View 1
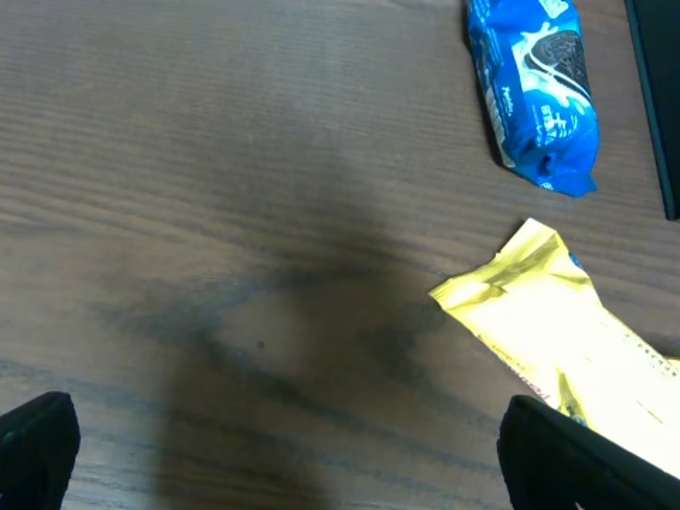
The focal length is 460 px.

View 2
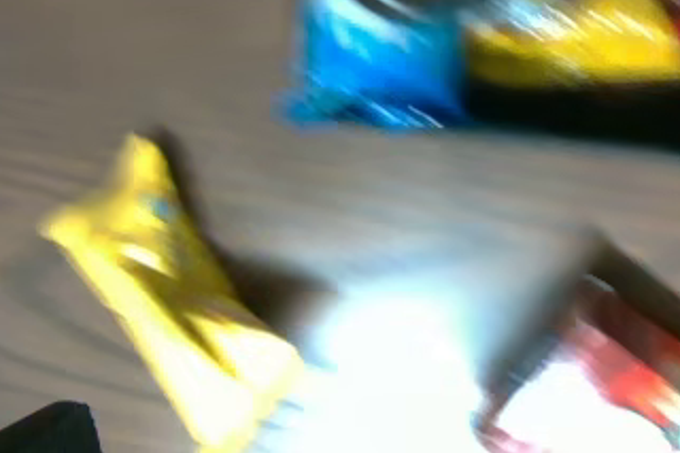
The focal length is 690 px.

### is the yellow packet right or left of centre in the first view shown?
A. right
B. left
A.

